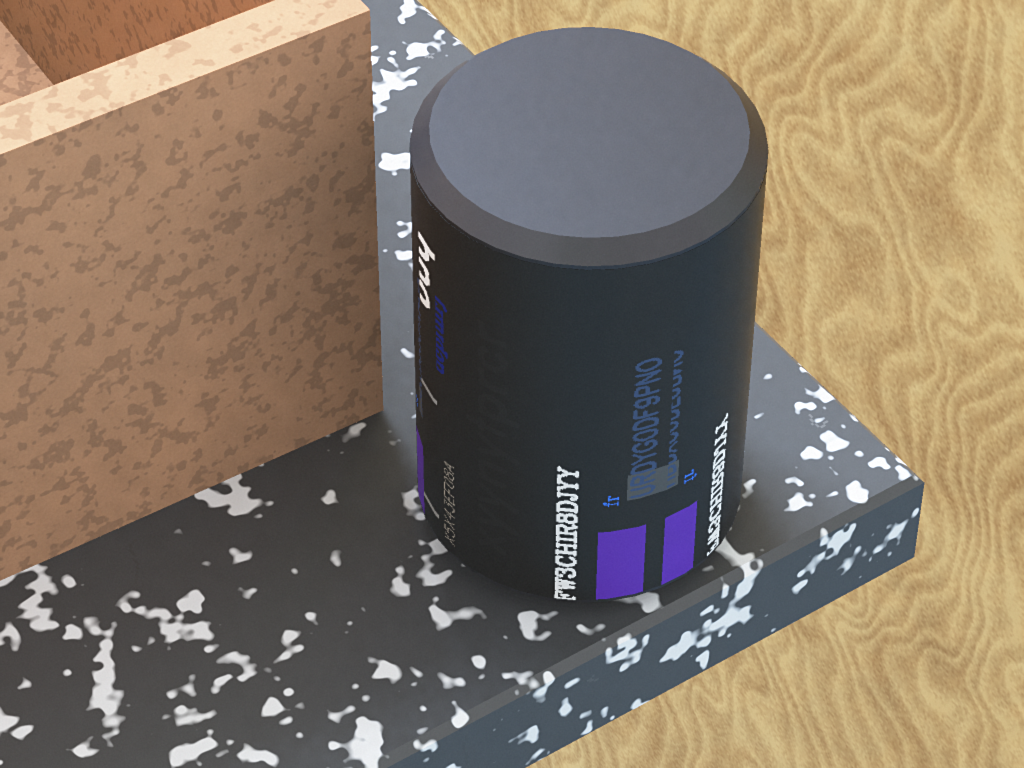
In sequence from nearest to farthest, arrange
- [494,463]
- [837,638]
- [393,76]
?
[494,463], [393,76], [837,638]

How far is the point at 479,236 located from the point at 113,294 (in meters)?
0.088

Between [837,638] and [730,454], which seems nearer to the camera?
[730,454]

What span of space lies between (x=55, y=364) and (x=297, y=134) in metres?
0.071

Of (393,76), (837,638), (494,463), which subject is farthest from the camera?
(837,638)

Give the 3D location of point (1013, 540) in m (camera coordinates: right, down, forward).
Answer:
(0.190, 0.059, 1.234)

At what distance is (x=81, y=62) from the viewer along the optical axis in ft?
2.685

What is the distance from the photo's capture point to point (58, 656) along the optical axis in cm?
71.4

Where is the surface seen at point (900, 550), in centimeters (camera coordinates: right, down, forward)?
(9.1, 3.9, 76.8)

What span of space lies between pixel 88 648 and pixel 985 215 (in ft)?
1.731

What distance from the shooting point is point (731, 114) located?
67.5cm

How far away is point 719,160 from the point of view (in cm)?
66.4

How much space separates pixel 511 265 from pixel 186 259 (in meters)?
0.083

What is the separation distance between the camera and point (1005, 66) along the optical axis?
3.646 feet

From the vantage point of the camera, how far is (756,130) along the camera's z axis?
0.674 metres

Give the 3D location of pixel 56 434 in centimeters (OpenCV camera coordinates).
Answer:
(-9.9, 1.1, 71.0)

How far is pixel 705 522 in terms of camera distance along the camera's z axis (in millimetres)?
720

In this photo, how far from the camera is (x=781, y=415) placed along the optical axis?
0.767 metres

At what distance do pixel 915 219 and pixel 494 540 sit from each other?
518 mm

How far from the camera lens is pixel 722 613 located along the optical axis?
0.738m

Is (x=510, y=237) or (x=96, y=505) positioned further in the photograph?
(x=96, y=505)

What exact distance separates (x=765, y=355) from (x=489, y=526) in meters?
0.103
